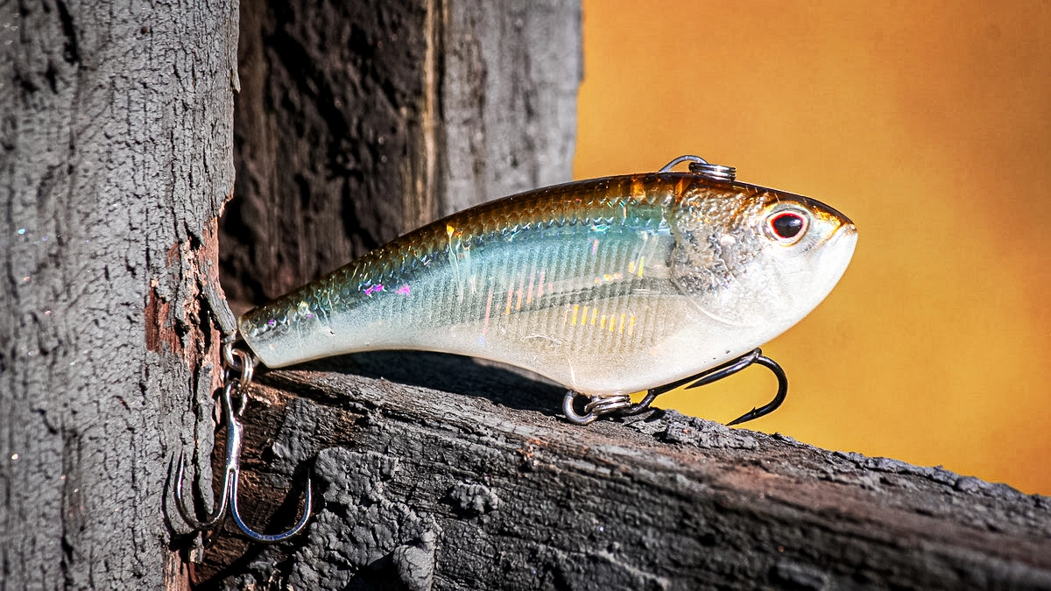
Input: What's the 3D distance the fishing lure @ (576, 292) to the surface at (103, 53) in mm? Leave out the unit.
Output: 54
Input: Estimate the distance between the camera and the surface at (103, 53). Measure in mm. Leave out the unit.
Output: 112
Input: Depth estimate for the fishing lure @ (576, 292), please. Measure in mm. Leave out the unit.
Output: 126
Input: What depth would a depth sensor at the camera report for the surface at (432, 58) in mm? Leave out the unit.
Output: 171
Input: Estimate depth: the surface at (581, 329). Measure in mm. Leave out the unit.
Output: 127
